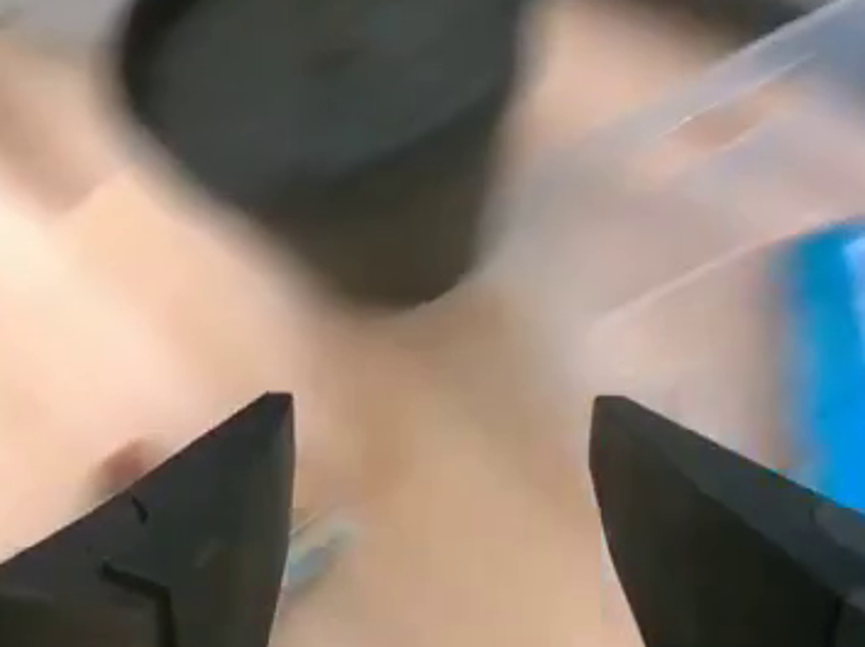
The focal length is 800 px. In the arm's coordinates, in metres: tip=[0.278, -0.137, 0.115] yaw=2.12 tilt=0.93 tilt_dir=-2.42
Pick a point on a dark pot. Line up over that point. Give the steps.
Dark pot: pixel (321, 89)
Where the gripper would land: (518, 600)
Gap right in the picture ≈ -0.036 m
Gap up in the picture ≈ 0.121 m
Picture right, in the arm's axes = (cos(yaw), sin(yaw)) = (cos(2.12), sin(2.12)) = (-0.522, 0.853)
Picture up, in the arm's axes = (-sin(yaw), cos(yaw)) = (-0.853, -0.522)
Move = gap right × picture right + gap up × picture up = -0.036 × (-0.522, 0.853) + 0.121 × (-0.853, -0.522) = (-0.084, -0.094) m
Target = tip + move = (0.278, -0.137) + (-0.084, -0.094) = (0.194, -0.231) m
Distance to move = √((-0.084)² + (-0.094)²) = 0.126 m
Lined up to begin with (within 0.02 m)? 0.126 ≥ 0.02, so no
